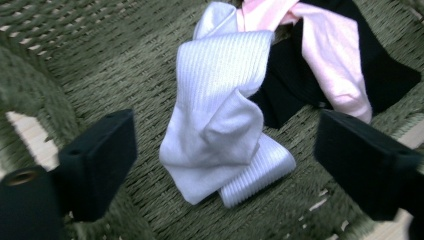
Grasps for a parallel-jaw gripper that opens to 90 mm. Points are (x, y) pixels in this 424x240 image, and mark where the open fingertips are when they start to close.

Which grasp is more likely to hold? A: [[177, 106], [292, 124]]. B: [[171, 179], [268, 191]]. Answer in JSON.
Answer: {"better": "A", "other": "slips"}

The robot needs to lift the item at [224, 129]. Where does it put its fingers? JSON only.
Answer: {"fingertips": [[145, 156], [267, 116]]}

